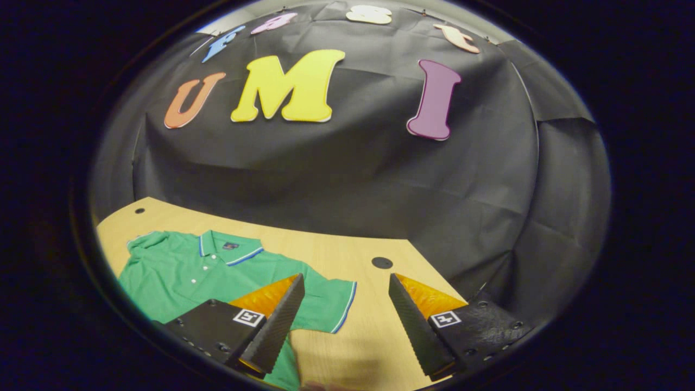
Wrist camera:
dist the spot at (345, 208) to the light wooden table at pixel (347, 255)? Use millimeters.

I get 161 mm.

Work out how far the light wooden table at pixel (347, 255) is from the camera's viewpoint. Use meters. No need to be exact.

I'd say 0.42 m.

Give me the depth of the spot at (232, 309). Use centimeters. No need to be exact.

The spot at (232, 309) sits about 6 cm away.

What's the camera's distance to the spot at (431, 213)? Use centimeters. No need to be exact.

About 50 cm from the camera.

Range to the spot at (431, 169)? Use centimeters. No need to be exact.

45 cm, roughly.

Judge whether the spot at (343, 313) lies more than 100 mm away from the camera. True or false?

true

